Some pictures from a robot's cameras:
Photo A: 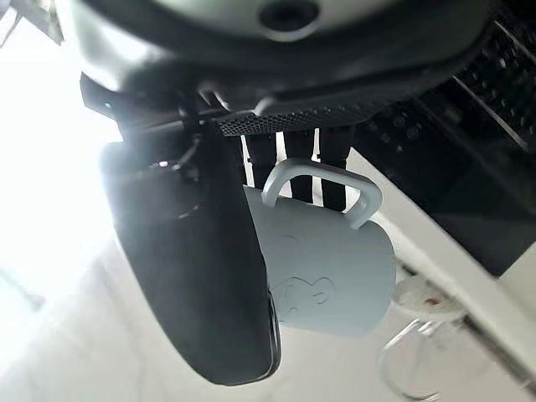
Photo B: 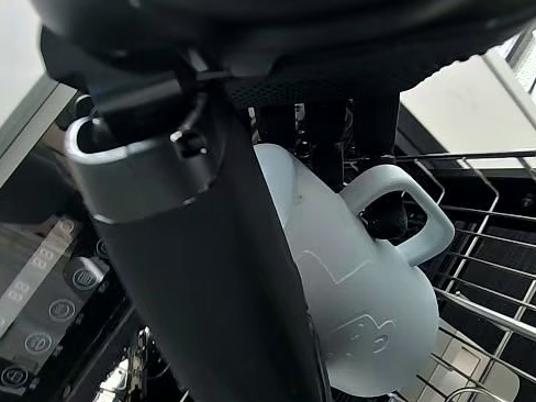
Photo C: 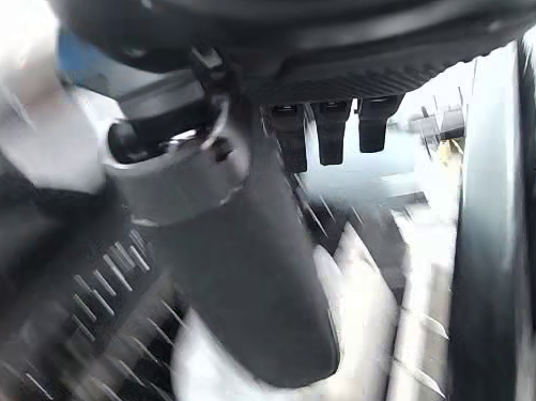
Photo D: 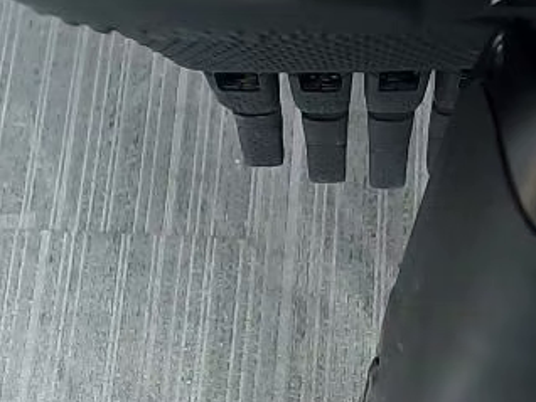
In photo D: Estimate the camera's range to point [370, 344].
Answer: Approximately 52.3 centimeters
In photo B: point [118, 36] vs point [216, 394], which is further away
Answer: Point [216, 394]
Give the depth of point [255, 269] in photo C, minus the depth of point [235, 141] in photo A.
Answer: -4.7 centimeters
